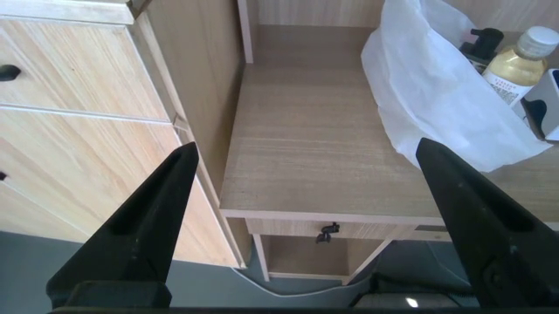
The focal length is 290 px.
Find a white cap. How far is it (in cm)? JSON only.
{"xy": [538, 40], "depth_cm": 36.1}
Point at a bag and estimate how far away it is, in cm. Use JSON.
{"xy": [441, 105], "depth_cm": 41.3}
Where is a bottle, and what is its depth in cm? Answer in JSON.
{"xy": [513, 73], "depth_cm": 39.0}
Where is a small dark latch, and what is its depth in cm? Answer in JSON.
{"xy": [330, 229], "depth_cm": 46.0}
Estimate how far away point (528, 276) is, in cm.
7.1
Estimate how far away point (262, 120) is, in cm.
51.3
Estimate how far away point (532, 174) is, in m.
0.461
